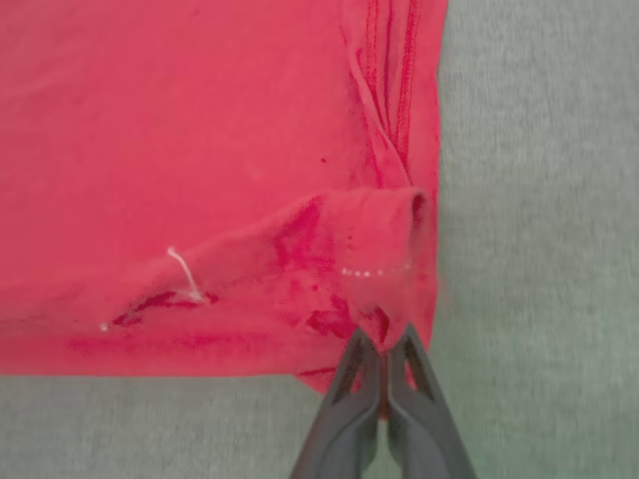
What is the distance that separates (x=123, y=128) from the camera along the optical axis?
19.4 cm

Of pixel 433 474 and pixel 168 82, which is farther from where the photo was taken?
pixel 168 82

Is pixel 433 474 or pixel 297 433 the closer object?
pixel 433 474

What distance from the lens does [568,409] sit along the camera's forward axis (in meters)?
0.128

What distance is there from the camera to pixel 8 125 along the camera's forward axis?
20.8 centimetres

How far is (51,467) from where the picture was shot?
0.169m

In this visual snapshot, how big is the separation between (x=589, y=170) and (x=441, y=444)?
13.0 centimetres

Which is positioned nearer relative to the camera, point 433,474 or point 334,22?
point 433,474

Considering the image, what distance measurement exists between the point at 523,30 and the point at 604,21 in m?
0.033

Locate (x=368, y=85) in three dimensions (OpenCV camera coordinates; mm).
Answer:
(19, -58, 167)

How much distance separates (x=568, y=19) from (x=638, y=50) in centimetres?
3.1

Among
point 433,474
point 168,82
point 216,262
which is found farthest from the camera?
point 168,82

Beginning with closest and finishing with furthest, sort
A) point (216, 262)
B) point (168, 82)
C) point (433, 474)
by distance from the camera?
1. point (433, 474)
2. point (216, 262)
3. point (168, 82)

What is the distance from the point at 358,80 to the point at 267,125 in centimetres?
4.0

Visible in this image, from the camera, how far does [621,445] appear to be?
0.399 feet

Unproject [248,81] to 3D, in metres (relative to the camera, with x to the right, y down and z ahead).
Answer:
(-0.029, -0.065, 0.189)

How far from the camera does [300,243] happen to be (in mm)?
136

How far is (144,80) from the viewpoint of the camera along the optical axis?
0.200 meters

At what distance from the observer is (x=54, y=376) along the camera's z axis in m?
0.175

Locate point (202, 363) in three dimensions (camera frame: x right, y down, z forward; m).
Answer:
(-0.040, 0.043, 0.156)

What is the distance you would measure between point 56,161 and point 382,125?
0.137 m

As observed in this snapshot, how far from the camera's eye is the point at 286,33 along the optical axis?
19.2 centimetres
